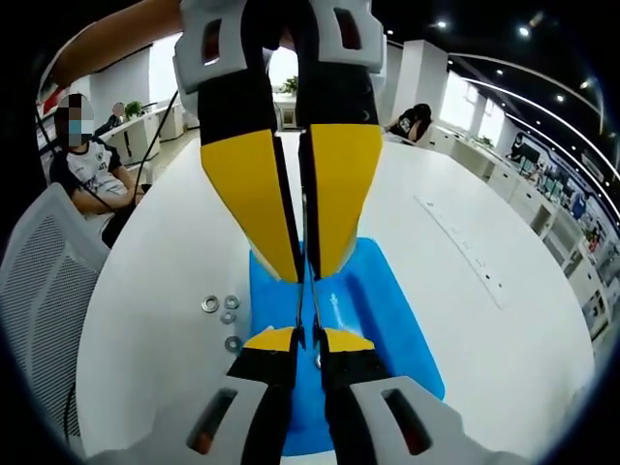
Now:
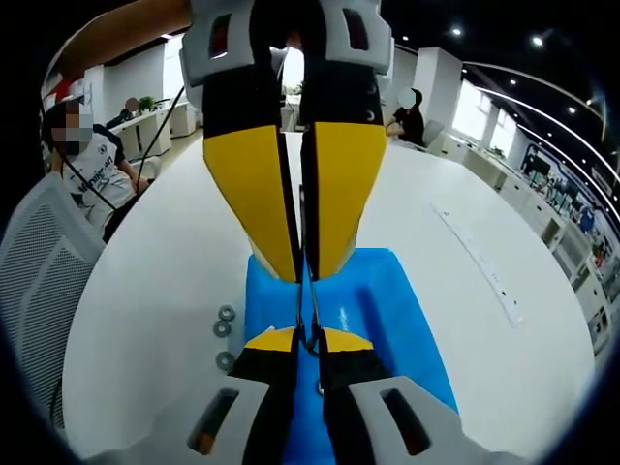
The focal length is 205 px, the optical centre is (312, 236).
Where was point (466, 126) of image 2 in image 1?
[453, 117]
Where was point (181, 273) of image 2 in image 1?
[187, 271]
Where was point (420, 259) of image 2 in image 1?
[404, 247]
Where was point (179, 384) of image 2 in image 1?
[193, 370]
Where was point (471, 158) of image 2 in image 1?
[458, 148]
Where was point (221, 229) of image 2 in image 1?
[220, 229]
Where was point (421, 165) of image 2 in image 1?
[408, 158]
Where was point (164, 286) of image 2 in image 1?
[172, 284]
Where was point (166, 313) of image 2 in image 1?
[176, 307]
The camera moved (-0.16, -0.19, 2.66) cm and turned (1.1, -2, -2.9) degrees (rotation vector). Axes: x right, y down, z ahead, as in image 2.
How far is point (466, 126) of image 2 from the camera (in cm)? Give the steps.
Match in image 1: (453, 117)
Lens distortion: too large to triangulate
Estimated depth: about 320.9 cm
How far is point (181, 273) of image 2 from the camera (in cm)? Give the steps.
Match in image 1: (187, 271)
Lens distortion: too large to triangulate
Estimated depth: about 18.4 cm
